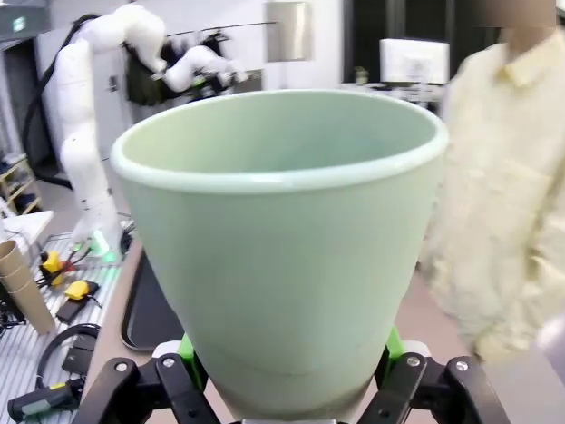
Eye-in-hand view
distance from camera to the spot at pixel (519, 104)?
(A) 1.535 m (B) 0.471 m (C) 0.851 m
(B) 0.471 m

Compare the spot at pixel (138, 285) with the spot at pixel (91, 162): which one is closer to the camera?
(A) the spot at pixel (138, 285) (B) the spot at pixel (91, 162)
(A) the spot at pixel (138, 285)

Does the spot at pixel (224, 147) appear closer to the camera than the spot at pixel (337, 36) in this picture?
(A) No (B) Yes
(B) Yes

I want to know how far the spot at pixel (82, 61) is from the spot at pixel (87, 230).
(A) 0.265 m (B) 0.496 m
(B) 0.496 m

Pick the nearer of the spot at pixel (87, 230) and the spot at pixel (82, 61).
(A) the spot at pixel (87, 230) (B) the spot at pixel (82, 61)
(B) the spot at pixel (82, 61)

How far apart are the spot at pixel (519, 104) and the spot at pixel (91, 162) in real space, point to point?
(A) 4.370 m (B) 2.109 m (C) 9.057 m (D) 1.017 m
(D) 1.017 m

